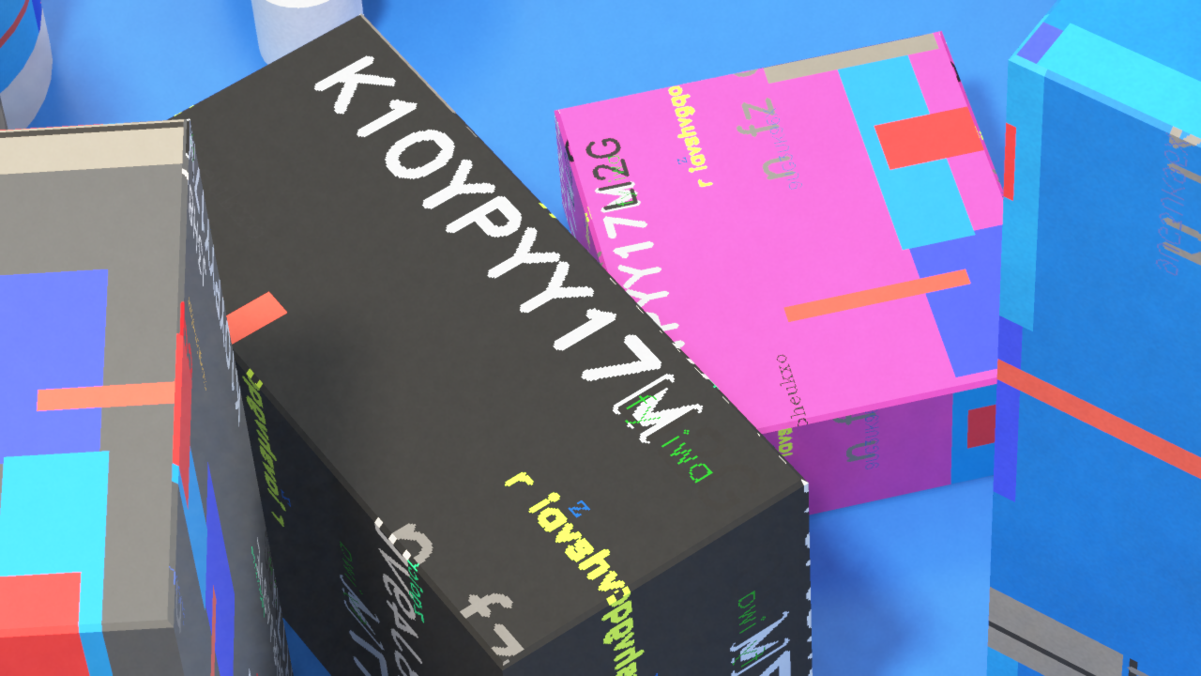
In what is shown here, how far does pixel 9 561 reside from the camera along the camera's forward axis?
0.599m

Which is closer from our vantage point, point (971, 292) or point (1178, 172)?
point (1178, 172)

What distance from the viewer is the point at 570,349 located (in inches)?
28.65

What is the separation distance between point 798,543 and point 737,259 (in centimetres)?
9.5

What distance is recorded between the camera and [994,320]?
789mm

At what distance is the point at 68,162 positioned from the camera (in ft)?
2.113

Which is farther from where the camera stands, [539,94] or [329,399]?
[539,94]

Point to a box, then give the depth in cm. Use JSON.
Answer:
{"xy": [474, 405], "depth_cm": 72.1}

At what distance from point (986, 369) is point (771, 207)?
55 mm

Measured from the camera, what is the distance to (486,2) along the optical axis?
2.901ft

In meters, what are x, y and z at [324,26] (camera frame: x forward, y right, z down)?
(0.860, -0.055, -0.062)

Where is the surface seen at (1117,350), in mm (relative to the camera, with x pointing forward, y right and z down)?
(639, 76, 2)

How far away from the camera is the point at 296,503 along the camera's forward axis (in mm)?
743

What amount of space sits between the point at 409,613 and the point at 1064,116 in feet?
0.543

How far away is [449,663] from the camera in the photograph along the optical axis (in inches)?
28.03

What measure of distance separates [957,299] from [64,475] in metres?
0.233

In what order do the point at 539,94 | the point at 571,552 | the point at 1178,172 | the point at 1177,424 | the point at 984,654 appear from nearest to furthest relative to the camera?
the point at 1178,172
the point at 1177,424
the point at 571,552
the point at 984,654
the point at 539,94

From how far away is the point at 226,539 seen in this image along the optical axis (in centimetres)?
66.6
